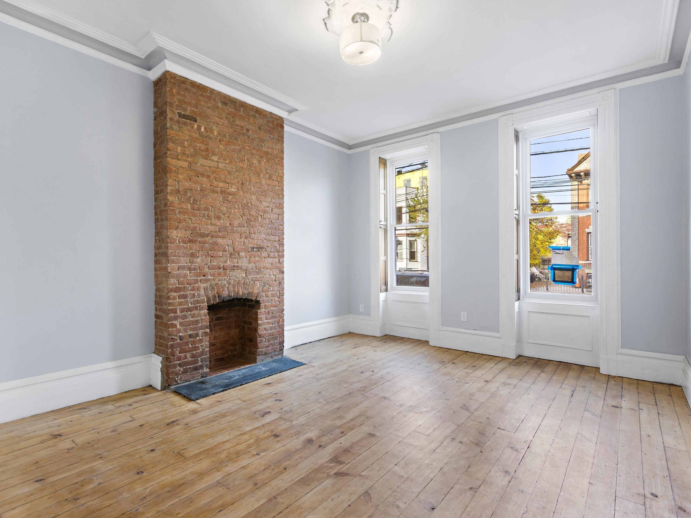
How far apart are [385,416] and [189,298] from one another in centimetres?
209

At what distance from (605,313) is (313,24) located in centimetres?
393

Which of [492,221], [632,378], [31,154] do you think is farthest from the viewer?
[492,221]

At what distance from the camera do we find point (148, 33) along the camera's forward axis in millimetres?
3049

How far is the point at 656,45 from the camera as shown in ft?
10.6

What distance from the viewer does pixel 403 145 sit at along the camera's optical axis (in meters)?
5.39

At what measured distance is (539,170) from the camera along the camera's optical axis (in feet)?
14.9

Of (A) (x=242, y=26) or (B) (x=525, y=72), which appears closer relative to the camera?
(A) (x=242, y=26)

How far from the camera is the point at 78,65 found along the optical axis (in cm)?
308

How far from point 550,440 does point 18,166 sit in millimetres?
4304

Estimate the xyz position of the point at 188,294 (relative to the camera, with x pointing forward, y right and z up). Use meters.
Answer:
(3.49, -1.50, -0.34)

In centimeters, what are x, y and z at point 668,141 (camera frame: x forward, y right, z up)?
(350, 304, 111)

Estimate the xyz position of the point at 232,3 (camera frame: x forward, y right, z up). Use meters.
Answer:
(2.70, -0.83, 1.87)

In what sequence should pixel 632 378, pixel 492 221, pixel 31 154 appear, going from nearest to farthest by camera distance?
pixel 31 154 → pixel 632 378 → pixel 492 221

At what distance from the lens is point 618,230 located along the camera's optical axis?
3.74m

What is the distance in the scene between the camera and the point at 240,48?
10.8 ft

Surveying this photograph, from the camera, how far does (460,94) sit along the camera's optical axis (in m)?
4.21

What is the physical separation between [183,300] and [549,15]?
3.88m

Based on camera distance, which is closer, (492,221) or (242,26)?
(242,26)

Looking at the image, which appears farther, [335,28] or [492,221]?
[492,221]

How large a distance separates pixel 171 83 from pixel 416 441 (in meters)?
3.65

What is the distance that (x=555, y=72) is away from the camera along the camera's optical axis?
3.69 metres

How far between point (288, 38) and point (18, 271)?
2.82 metres
